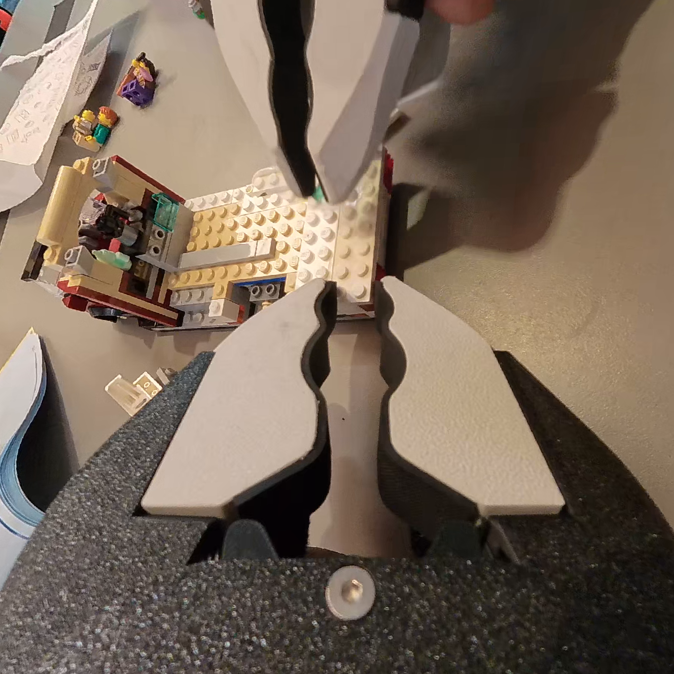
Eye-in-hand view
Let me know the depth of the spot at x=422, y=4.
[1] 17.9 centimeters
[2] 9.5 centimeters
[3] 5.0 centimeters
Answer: [2] 9.5 centimeters
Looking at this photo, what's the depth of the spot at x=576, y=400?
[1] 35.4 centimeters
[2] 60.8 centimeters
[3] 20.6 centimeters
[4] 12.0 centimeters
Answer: [4] 12.0 centimeters
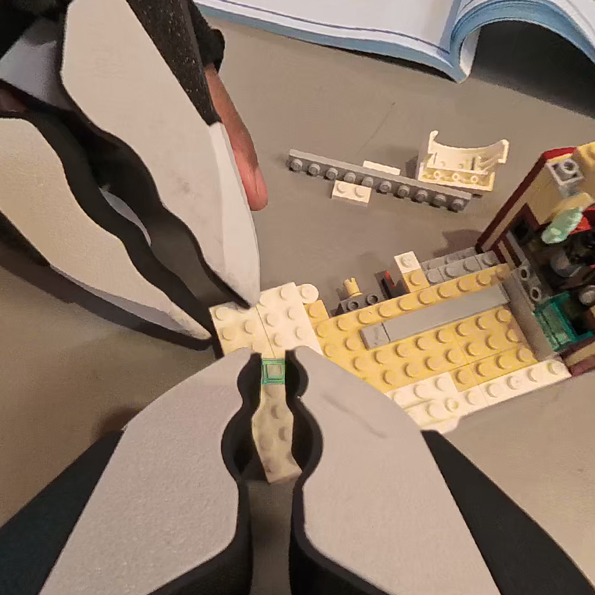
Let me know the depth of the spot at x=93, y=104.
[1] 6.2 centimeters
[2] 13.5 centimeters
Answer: [2] 13.5 centimeters
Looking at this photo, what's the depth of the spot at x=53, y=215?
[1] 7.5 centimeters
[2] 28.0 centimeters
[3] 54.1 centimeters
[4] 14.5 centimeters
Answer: [4] 14.5 centimeters
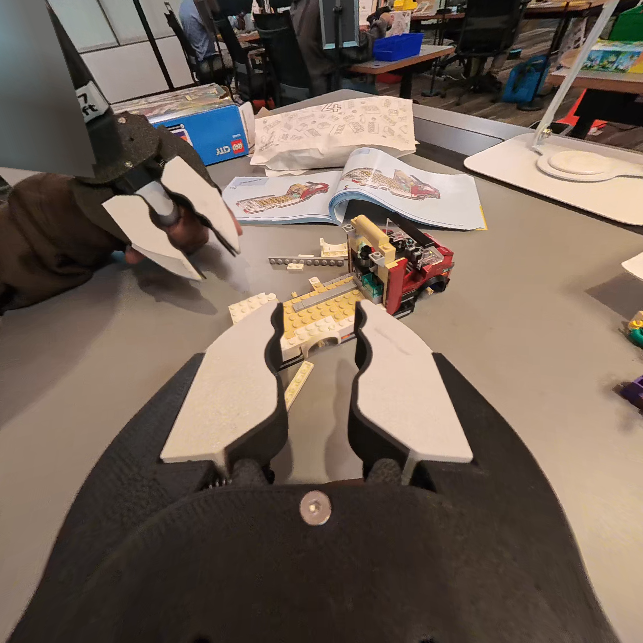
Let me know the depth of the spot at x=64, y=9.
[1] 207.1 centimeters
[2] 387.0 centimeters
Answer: [2] 387.0 centimeters
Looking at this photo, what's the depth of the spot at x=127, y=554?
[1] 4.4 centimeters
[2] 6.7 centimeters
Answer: [1] 4.4 centimeters
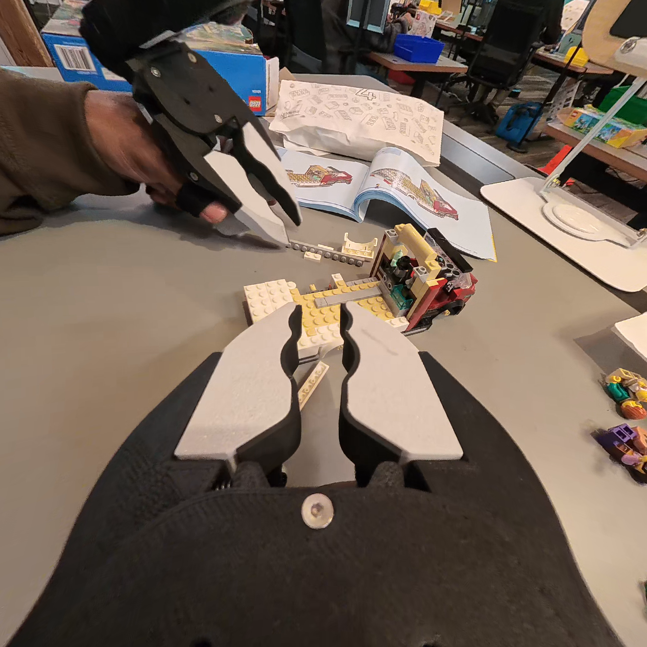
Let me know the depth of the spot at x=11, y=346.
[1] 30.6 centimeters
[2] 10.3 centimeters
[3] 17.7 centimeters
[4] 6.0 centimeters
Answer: [3] 17.7 centimeters
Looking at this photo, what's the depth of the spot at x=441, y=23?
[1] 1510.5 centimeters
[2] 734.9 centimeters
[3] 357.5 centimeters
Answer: [3] 357.5 centimeters
